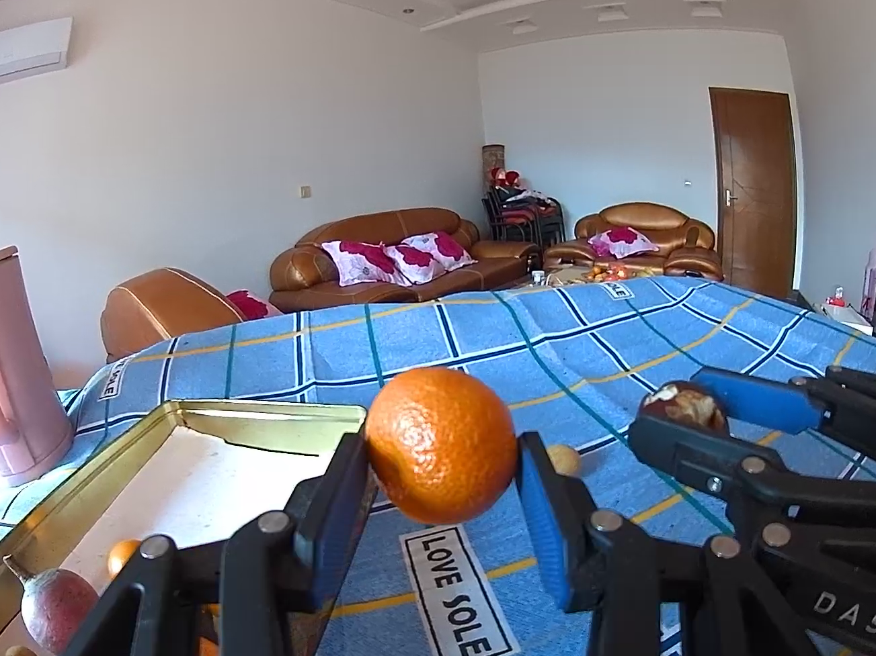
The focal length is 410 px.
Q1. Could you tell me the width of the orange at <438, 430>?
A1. About 4.0 cm.

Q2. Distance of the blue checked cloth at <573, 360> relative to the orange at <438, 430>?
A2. About 32.7 cm.

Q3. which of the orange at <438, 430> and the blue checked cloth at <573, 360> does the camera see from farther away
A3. The blue checked cloth.

